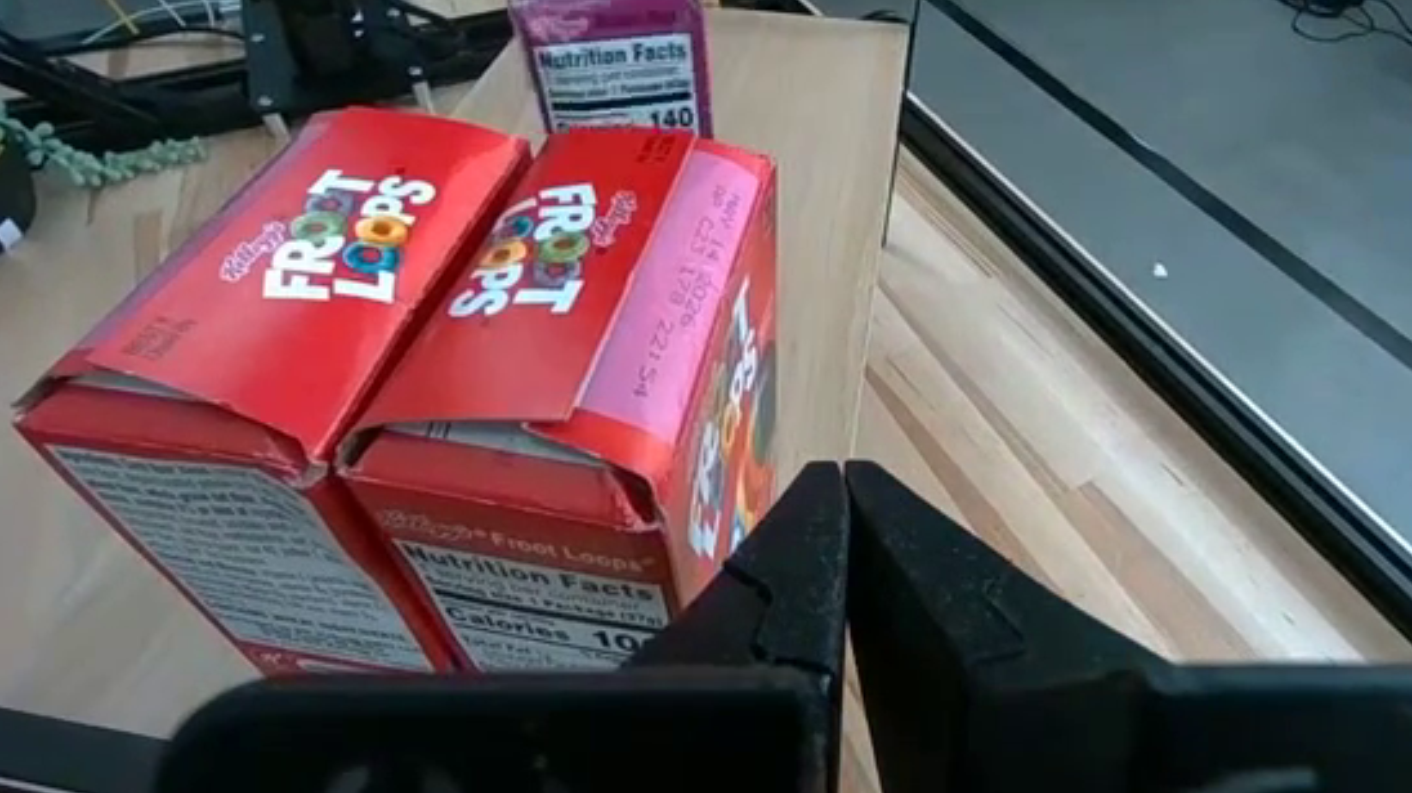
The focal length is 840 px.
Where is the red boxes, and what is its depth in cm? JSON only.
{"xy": [575, 351], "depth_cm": 10.0}
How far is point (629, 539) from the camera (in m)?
0.10
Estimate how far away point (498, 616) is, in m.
0.12
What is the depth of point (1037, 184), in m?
2.09
